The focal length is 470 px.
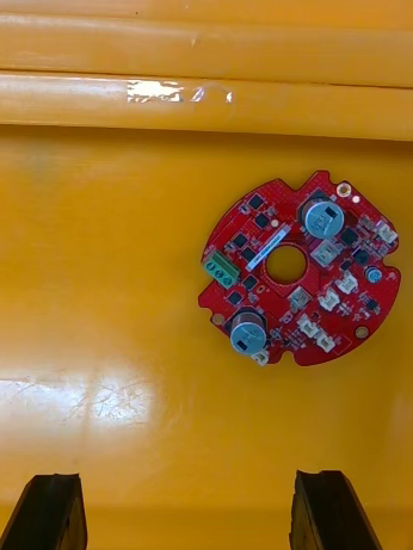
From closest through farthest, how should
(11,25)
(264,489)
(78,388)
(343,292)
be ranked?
(11,25), (343,292), (78,388), (264,489)

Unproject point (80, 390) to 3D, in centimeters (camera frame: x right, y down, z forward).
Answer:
(-6.8, 6.2, 25.0)

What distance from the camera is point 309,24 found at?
0.19 meters

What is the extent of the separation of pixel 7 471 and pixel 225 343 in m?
0.15

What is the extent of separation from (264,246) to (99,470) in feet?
0.54

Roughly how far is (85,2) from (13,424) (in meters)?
0.21

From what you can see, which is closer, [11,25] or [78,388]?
[11,25]

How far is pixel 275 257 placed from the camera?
8.85 inches

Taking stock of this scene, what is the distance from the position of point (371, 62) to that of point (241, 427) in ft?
0.65

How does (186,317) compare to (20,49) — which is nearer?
(20,49)

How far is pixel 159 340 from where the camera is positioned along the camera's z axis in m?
0.24

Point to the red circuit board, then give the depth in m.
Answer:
(300, 269), 0.227 m

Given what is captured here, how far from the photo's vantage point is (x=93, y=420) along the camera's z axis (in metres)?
0.26

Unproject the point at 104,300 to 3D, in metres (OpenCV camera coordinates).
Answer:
(-0.050, 0.012, 0.231)

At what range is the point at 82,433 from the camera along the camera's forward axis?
262 millimetres

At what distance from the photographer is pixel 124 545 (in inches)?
11.68

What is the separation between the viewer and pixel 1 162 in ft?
0.66

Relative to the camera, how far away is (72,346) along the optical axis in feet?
0.79
